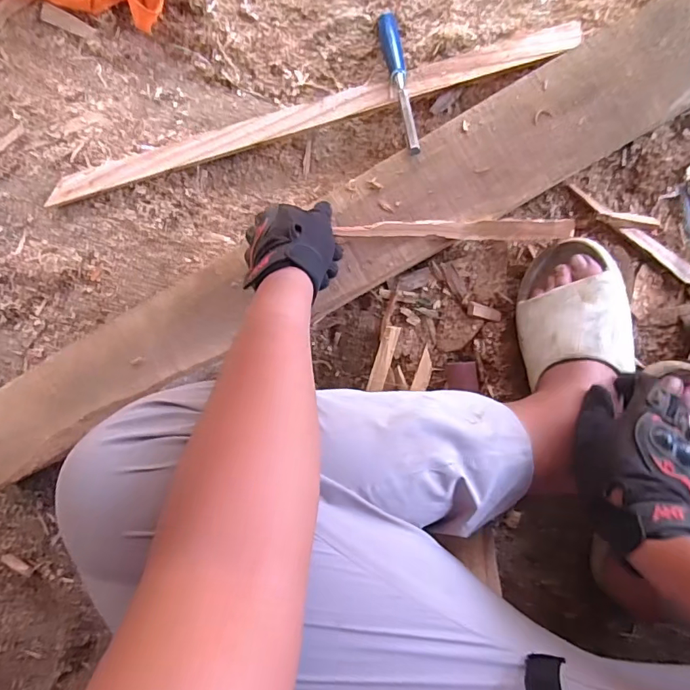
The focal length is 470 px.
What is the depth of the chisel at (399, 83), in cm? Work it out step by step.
Edges: (384, 12), (413, 154)
Actual size ≈ 18.1 cm
Apparent size = sqrt((413 - 384)^2 + (154 - 12)^2) = 145 px
Distance = focal length * actual size / apparent size = 470 * 18.1 / 145 = 58.7 cm
